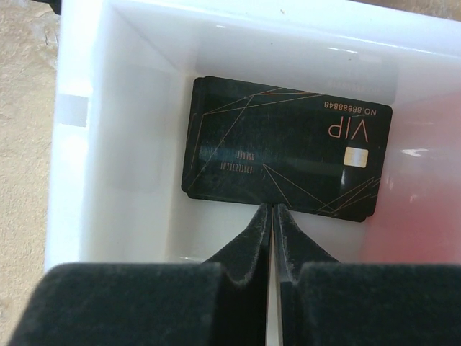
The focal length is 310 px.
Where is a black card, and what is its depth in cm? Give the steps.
Pixel: (286, 145)
Endpoints: (187, 135), (382, 162)
Apparent span = √((382 − 187)² + (162 − 135)²) = 197 px
Actual span ≈ 9.2 cm
Distance from the camera = focal length × actual span / apparent span = 310 × 9.2 / 197 = 14.5 cm
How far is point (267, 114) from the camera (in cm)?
14.4
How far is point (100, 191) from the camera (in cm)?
8.2
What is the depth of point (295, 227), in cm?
11.1
